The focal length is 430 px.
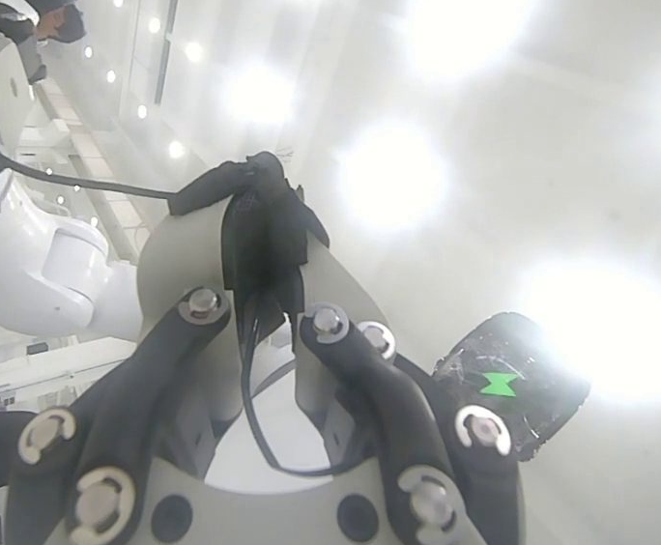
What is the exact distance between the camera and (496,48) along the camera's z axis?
155.26 inches

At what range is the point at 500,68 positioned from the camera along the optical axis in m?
3.971

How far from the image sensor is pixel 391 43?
4.286 meters

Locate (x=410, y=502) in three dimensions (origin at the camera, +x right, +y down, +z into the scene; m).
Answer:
(0.010, 0.032, 0.069)

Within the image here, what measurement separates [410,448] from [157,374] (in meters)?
0.046

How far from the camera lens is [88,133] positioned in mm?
6012

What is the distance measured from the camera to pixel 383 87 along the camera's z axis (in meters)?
4.427

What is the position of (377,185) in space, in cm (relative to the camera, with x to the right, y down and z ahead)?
(47.7, -99.1, 469.7)

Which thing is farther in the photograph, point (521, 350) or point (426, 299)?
point (426, 299)

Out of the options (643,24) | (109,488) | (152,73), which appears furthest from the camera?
(152,73)

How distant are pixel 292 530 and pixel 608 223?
14.978 ft

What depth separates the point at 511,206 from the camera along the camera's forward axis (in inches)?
167.48

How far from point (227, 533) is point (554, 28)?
4.678m

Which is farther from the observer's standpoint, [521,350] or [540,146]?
[540,146]

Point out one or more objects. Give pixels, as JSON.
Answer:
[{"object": "thin black zip tie", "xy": [87, 183]}]

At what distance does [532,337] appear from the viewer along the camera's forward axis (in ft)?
2.184

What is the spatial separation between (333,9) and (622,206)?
3.330 metres

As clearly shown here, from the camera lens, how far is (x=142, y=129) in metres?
5.746
